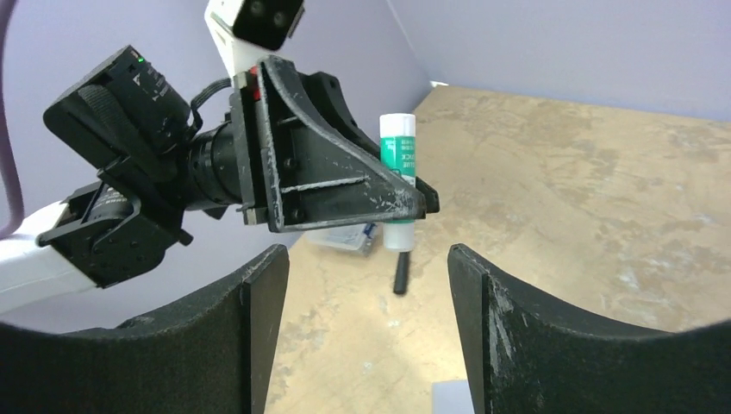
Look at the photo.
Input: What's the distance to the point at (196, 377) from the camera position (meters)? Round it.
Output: 0.07
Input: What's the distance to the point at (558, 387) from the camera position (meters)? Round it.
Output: 0.06
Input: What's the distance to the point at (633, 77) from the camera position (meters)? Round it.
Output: 0.50
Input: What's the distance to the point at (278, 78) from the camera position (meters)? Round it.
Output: 0.20
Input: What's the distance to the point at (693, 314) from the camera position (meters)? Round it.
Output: 0.36
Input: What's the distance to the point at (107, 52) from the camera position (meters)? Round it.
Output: 0.55
